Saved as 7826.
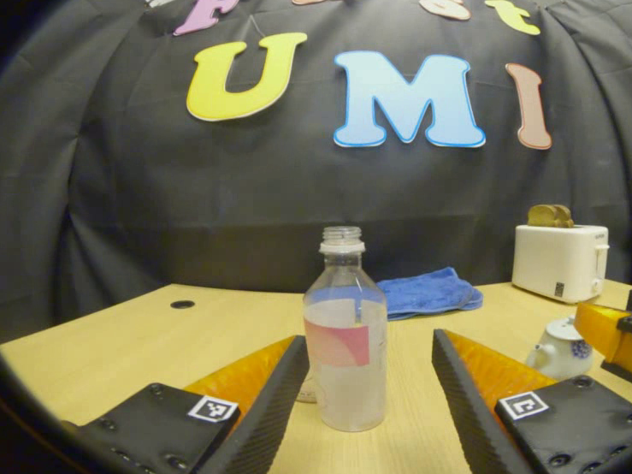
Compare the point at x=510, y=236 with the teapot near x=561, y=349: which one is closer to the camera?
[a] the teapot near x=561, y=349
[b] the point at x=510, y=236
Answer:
a
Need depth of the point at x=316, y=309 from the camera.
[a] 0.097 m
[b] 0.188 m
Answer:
b
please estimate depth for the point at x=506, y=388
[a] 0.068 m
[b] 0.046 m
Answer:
a
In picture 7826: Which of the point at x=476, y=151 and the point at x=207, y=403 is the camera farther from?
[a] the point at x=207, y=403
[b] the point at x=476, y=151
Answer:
b
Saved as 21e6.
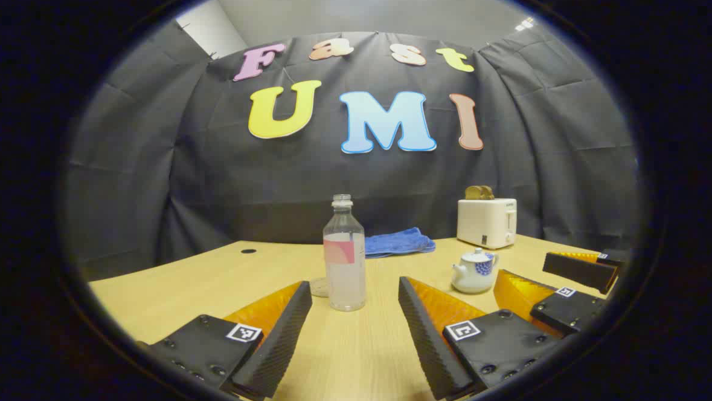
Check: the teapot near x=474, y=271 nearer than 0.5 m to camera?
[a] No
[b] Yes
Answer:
b
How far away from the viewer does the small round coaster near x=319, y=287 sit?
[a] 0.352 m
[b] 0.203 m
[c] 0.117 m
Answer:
a
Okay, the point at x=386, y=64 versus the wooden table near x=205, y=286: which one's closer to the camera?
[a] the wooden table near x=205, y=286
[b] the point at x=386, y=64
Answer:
a
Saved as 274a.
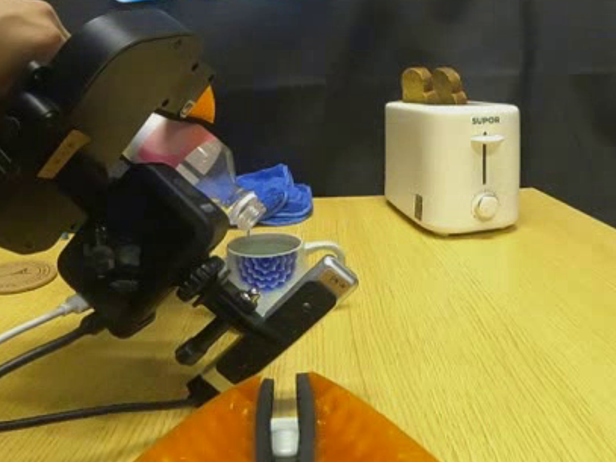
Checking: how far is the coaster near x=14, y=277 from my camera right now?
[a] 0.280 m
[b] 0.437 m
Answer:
b
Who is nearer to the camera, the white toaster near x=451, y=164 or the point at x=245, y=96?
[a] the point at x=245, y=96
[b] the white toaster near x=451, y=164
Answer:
b
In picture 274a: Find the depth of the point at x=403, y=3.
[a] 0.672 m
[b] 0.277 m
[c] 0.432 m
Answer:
a
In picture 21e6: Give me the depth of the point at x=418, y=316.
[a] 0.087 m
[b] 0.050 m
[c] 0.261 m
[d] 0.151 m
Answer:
a
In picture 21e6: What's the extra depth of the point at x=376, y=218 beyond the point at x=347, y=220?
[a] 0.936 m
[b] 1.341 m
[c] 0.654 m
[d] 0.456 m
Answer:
d
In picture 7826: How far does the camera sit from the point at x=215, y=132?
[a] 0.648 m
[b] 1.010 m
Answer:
a
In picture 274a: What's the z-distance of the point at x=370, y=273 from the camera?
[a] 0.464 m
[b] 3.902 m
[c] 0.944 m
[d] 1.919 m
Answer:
a
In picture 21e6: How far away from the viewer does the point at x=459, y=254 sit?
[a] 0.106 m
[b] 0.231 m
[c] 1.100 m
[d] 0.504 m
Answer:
d
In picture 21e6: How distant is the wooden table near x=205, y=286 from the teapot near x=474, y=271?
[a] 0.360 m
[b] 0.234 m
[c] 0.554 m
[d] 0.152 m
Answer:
c
